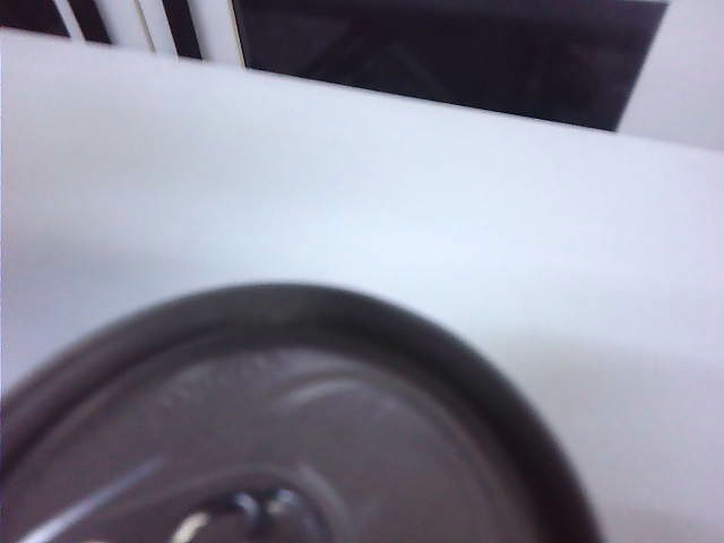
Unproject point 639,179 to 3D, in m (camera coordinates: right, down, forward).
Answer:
(0.129, -0.043, 0.246)

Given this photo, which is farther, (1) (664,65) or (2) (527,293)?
(1) (664,65)

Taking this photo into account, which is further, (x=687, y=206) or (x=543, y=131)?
(x=543, y=131)

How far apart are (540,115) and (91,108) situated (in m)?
0.269

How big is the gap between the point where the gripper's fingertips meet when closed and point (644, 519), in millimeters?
109

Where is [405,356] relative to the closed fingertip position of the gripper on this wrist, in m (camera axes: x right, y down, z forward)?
(0.023, -0.004, 0.101)

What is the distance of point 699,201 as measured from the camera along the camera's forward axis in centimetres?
23.6

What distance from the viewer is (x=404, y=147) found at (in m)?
0.264

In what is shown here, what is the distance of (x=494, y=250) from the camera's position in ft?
0.711

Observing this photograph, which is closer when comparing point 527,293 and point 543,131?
point 527,293

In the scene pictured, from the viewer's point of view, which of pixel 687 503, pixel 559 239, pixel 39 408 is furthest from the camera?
pixel 559 239

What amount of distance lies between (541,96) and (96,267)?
0.268m

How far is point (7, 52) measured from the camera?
33.2 centimetres

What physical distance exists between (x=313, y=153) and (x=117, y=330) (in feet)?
0.408

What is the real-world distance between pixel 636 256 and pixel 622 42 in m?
0.143

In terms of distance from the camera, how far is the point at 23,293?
202 mm

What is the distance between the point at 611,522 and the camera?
14.8 centimetres

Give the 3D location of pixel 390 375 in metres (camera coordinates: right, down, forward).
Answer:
(0.008, 0.040, 0.194)

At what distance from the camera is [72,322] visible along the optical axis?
19.4 cm

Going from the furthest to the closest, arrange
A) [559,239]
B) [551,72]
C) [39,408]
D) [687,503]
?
[551,72] > [559,239] > [39,408] > [687,503]

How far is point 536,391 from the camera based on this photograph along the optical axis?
0.573ft

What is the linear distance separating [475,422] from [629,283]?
8.5cm

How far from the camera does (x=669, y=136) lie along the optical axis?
1.031 ft

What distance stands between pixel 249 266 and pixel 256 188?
4.9 cm

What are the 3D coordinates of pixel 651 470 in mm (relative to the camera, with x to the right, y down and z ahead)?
(86, 61, 158)

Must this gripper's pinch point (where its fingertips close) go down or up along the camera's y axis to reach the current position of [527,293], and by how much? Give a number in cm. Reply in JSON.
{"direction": "up", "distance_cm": 2.8}

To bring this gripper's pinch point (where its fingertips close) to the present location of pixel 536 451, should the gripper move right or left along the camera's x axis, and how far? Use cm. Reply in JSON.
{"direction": "right", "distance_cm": 6.4}
